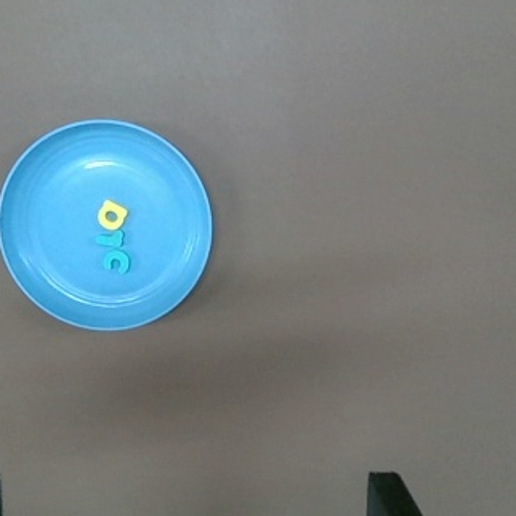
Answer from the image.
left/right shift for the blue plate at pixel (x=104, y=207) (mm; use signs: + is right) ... -104
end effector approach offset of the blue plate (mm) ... 428
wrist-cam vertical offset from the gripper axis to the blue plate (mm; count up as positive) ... 66
